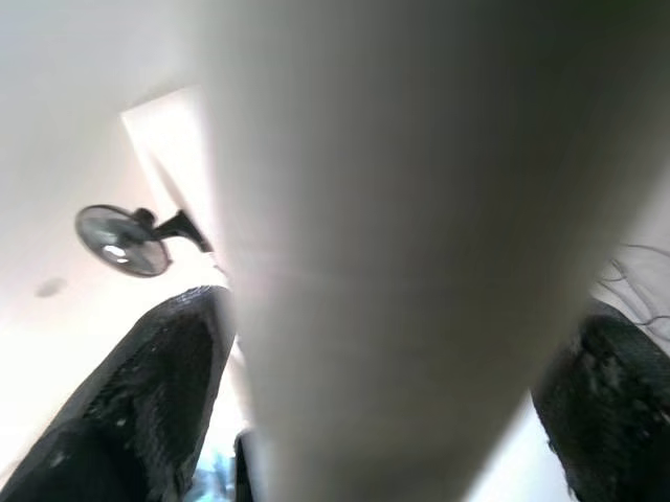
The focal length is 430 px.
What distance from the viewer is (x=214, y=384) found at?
3.52 inches

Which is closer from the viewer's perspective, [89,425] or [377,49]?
[89,425]

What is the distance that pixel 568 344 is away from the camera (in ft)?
0.250

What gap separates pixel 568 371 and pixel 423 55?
70mm

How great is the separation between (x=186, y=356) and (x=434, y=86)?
0.074 meters

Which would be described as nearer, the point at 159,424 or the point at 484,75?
the point at 159,424

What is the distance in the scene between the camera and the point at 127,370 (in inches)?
2.59

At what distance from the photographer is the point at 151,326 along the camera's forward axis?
0.073 metres

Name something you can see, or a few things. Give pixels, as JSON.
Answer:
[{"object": "wall fan", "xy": [120, 238]}]

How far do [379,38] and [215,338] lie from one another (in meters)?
0.079

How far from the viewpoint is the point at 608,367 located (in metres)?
0.071

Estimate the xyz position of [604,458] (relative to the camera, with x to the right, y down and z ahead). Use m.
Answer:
(0.045, 0.034, 0.072)

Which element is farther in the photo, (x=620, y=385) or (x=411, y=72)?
(x=411, y=72)

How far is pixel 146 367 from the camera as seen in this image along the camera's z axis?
2.65 inches

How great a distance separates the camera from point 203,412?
83 millimetres

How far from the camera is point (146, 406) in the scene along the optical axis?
6.6 centimetres

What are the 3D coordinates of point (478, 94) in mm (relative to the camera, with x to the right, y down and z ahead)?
(32, -34, 93)

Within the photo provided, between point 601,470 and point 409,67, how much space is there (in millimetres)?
85
